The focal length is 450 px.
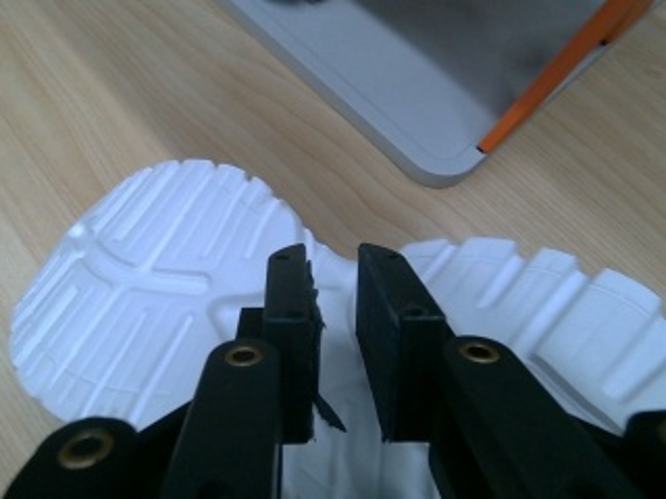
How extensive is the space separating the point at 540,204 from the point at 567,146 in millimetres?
42

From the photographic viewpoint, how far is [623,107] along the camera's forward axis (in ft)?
0.894

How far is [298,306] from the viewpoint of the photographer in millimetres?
79

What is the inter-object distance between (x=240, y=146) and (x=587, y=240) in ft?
0.610

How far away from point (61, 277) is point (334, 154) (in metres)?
0.145

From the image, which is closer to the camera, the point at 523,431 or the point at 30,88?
the point at 523,431

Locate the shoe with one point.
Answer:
(157,281)

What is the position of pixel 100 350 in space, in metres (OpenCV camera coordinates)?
(-0.067, 0.029, 0.125)

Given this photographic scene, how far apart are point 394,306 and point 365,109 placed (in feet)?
0.612

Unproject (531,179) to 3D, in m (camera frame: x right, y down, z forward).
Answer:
(0.105, -0.037, 0.250)

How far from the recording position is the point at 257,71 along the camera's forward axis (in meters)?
0.257

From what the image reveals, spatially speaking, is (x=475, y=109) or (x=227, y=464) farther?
(x=475, y=109)

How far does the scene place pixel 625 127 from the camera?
0.878ft

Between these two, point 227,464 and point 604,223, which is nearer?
point 227,464

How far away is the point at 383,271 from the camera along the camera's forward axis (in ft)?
0.302

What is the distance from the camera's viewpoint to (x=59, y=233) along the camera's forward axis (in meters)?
0.212

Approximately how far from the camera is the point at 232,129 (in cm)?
24.2

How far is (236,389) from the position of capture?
0.202 ft
